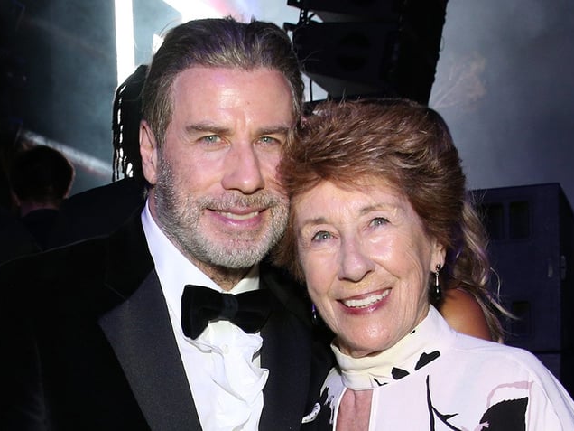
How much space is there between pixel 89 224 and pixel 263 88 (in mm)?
748

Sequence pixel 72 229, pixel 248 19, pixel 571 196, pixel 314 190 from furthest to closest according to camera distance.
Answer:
pixel 571 196 > pixel 248 19 > pixel 72 229 > pixel 314 190

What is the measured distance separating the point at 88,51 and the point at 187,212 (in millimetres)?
3730

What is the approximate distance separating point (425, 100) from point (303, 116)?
272 centimetres

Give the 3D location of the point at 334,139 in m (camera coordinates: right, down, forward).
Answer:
(0.11, -0.17, 1.81)

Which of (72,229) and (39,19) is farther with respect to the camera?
(39,19)

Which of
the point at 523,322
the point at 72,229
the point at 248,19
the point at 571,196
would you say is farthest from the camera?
the point at 571,196

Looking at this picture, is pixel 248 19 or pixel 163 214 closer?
pixel 163 214

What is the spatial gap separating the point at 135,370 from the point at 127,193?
2.66 ft

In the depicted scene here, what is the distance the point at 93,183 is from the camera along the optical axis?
5.39m

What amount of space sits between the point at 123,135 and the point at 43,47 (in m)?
2.76

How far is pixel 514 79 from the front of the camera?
8148 mm

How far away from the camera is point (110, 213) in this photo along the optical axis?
2348 mm

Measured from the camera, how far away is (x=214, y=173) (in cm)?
185

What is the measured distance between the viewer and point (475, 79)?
8187 millimetres

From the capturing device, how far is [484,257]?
7.22ft

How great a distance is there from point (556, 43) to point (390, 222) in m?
6.95

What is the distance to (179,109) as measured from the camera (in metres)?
1.90

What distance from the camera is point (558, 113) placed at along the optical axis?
26.4 feet

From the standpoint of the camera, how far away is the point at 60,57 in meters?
5.10

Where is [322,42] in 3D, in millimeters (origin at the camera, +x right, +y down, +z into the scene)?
(190, -922, 4238)

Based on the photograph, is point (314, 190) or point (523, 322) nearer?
point (314, 190)

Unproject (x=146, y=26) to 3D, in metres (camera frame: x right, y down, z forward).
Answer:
(-0.95, -1.28, 5.46)
